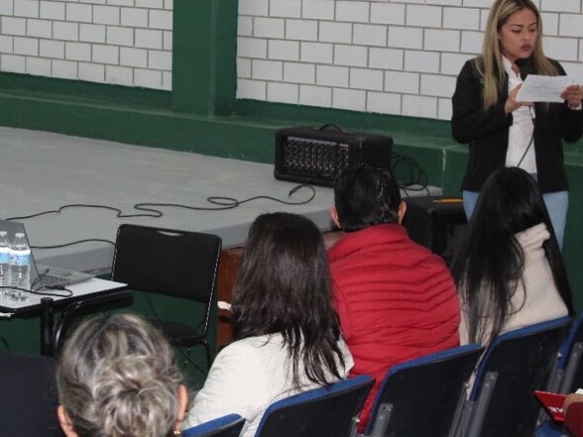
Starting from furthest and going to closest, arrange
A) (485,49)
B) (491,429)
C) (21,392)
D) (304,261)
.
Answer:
1. (485,49)
2. (491,429)
3. (304,261)
4. (21,392)

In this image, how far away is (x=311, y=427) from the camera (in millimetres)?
3100

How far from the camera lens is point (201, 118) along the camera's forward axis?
8.04 metres

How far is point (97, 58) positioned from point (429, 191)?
2.95 metres

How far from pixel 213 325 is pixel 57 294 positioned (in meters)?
1.25

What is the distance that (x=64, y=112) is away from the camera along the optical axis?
28.5 feet

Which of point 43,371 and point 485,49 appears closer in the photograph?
point 43,371

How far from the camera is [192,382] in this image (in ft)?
18.6

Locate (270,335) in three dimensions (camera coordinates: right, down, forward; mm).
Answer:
(-53, 293, 3268)

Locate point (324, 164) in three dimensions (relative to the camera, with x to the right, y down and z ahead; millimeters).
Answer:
(176, -284, 6927)

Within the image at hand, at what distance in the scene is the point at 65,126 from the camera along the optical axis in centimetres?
870

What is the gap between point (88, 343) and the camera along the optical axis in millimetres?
2137

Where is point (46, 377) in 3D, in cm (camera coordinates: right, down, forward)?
(-54, 35, 286)

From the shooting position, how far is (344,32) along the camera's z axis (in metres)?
7.76

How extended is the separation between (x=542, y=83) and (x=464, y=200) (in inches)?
26.4

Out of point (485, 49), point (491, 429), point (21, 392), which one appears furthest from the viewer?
point (485, 49)

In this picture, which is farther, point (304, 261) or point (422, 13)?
point (422, 13)

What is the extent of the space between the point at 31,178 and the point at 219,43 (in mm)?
1614

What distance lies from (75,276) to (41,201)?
5.80ft

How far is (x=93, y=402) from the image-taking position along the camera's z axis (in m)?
2.08

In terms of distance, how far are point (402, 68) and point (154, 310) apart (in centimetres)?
262

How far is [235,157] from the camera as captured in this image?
7.91m

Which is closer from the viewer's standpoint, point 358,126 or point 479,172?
point 479,172
